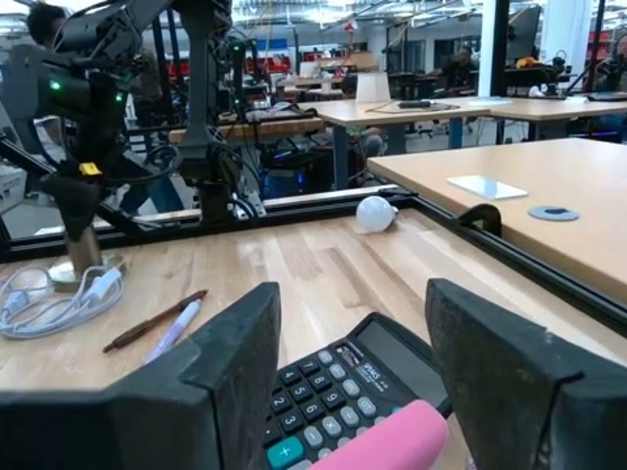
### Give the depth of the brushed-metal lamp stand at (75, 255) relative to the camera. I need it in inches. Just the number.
21.9

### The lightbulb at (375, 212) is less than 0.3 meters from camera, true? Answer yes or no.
no

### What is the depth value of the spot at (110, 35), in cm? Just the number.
48.9

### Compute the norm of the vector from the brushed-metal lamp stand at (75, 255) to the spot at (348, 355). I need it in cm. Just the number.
39.9

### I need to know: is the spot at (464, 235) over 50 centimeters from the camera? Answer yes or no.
yes

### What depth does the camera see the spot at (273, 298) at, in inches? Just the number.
3.8

